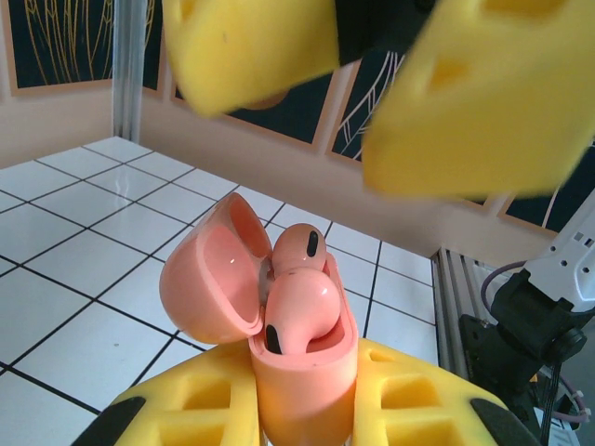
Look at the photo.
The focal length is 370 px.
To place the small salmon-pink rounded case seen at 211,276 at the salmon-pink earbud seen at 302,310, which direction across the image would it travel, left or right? right
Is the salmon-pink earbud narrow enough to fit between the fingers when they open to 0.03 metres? Yes.
